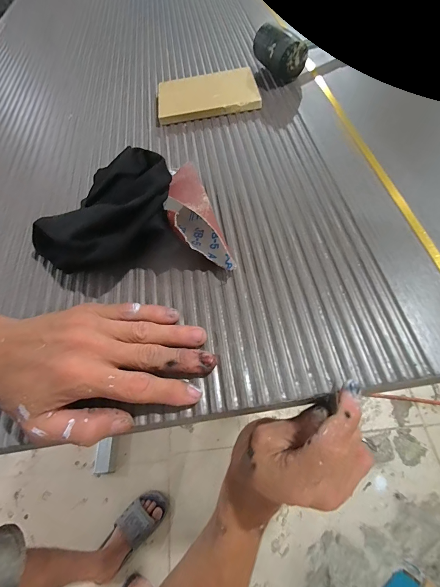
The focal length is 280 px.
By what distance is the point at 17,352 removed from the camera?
191 millimetres

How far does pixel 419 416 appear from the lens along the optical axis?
0.912m

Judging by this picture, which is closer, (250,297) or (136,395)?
(136,395)

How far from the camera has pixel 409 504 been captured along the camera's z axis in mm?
808

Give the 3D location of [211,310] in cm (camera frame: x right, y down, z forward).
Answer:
(-0.7, 1.4, 23.7)

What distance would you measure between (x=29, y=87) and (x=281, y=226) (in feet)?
2.993

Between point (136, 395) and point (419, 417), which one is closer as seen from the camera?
point (136, 395)

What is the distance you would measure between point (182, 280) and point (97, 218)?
8.5 centimetres

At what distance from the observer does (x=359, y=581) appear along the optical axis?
2.426 ft

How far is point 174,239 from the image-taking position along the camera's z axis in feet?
0.804

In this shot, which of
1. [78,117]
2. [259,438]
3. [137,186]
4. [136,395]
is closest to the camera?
[136,395]

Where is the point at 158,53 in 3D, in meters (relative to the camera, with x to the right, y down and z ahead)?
(-0.202, -0.782, 0.918)

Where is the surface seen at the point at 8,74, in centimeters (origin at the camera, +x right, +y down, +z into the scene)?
(-54.1, -56.1, 72.2)

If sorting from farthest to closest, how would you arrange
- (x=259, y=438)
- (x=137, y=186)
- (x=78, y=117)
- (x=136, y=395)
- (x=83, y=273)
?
(x=78, y=117), (x=83, y=273), (x=137, y=186), (x=259, y=438), (x=136, y=395)

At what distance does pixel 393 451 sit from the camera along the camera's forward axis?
86.6cm

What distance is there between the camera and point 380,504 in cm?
81.0

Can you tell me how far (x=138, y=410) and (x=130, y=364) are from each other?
0.115 feet

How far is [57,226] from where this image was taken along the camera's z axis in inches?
9.74

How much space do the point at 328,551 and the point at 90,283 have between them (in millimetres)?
976

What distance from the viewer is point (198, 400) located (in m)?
0.199

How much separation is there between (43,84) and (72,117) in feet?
0.322

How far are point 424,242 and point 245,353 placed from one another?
183mm

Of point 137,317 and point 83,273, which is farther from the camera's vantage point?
point 83,273
